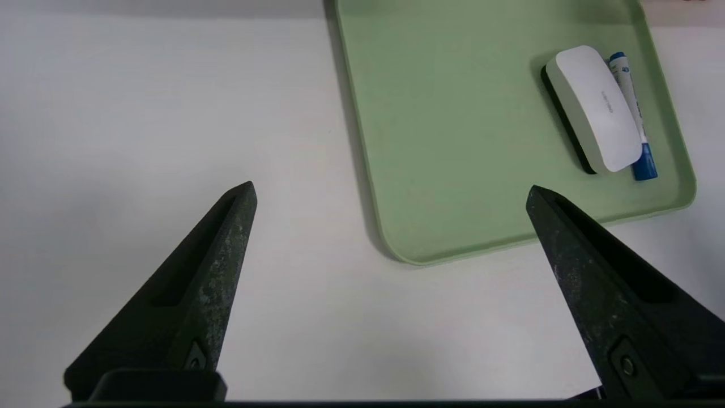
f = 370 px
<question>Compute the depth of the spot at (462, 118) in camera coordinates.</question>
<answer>About 34 centimeters.</answer>
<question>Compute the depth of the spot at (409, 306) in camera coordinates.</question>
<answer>About 29 centimeters.</answer>
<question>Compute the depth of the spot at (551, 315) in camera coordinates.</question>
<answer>About 33 centimeters.</answer>
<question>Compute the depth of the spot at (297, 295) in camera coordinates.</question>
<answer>About 27 centimeters.</answer>
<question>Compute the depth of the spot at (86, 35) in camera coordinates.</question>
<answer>About 26 centimeters.</answer>
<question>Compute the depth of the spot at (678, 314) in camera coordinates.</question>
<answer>About 7 centimeters.</answer>
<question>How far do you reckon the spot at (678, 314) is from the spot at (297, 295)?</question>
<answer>About 23 centimeters.</answer>
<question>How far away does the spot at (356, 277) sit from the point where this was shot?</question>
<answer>About 28 centimeters.</answer>
